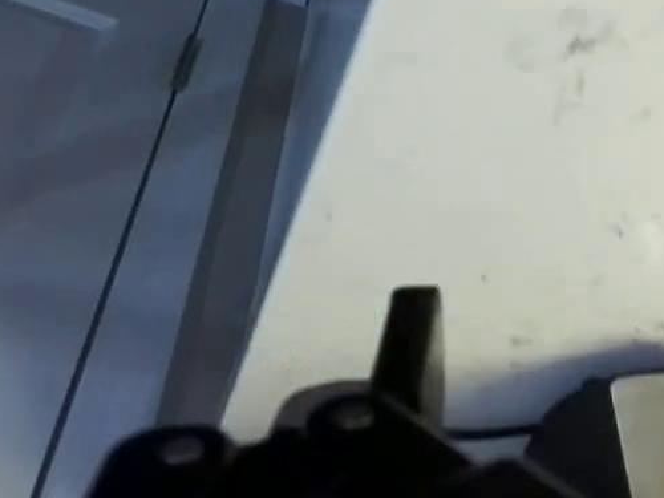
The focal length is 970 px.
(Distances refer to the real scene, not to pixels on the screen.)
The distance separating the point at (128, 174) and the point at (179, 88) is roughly 15.2 centimeters.
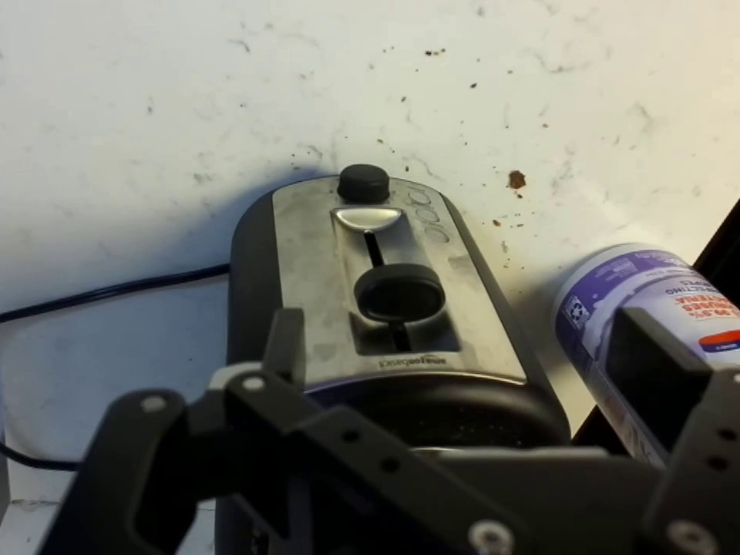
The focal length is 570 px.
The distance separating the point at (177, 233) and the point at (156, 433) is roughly 27.5 centimeters.
